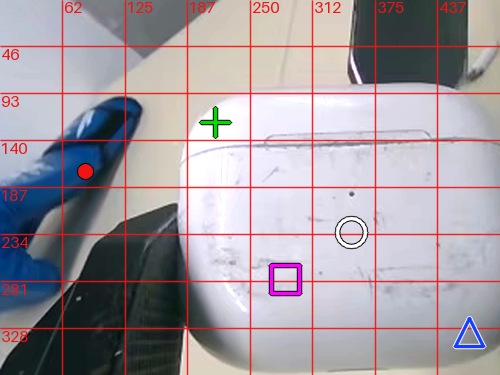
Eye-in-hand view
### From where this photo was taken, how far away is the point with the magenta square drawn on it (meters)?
0.083 m

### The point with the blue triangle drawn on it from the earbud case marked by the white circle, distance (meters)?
0.021 m

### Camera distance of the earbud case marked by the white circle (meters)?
0.084 m

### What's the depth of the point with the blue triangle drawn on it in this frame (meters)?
0.081 m

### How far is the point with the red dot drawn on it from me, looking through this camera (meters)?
0.621 m

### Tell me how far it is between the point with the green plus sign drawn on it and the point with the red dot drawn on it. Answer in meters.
0.550 m

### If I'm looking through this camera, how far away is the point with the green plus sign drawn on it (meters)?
0.094 m

